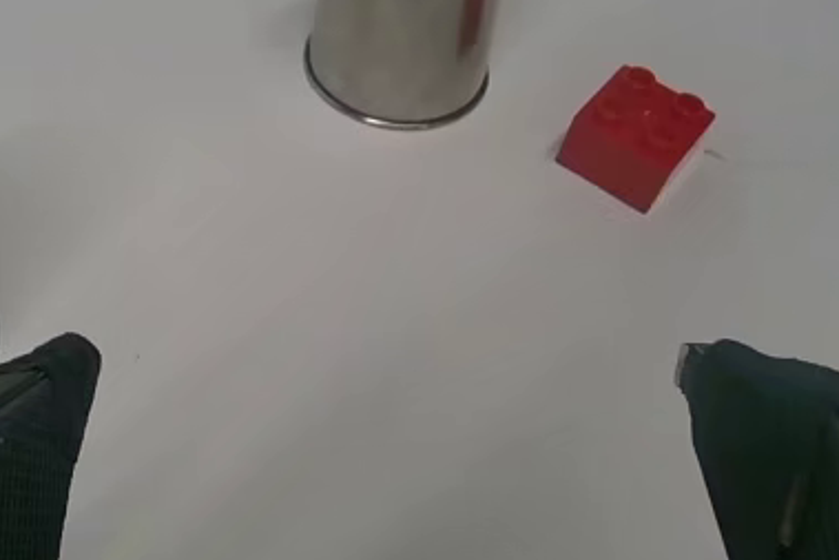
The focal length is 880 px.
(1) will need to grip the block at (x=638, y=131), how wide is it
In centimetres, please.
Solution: Approx. 3.2 cm
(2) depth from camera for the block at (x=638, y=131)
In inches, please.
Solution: Approx. 10.0 in
